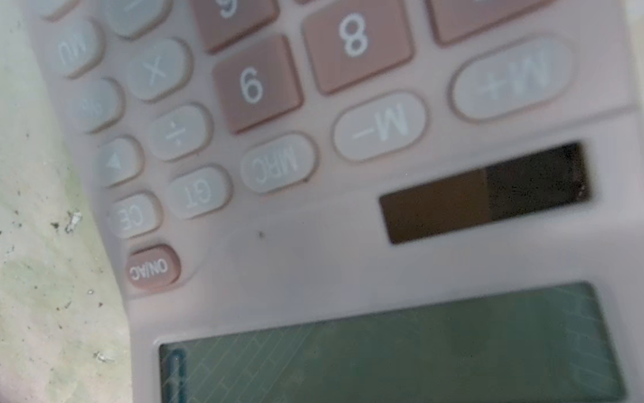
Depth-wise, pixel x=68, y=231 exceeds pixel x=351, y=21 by 58 mm.
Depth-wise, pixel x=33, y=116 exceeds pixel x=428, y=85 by 46 mm.
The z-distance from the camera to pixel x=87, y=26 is 87 mm.
